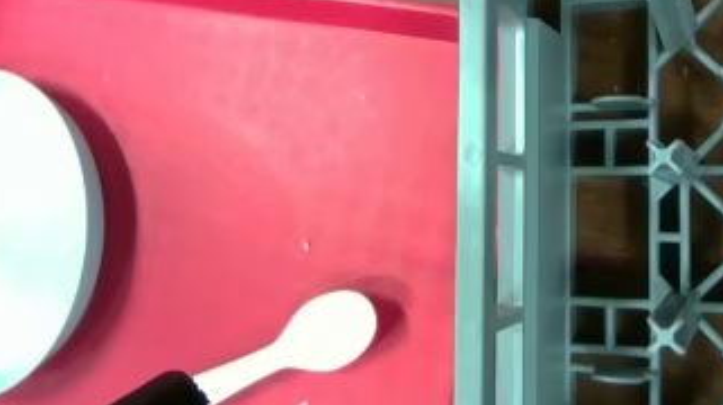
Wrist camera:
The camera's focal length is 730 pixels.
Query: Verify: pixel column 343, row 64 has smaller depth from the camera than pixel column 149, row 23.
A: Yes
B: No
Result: A
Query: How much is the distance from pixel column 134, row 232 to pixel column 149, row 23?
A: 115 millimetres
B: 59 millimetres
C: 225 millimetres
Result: A
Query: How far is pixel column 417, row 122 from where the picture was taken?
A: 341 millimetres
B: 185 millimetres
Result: A
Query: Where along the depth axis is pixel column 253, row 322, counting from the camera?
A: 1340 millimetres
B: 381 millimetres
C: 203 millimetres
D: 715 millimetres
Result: B
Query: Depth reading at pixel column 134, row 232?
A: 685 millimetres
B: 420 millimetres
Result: B
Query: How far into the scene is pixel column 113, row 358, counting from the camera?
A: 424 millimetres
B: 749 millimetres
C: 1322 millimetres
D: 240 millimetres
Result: A
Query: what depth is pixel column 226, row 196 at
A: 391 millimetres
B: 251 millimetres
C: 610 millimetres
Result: A
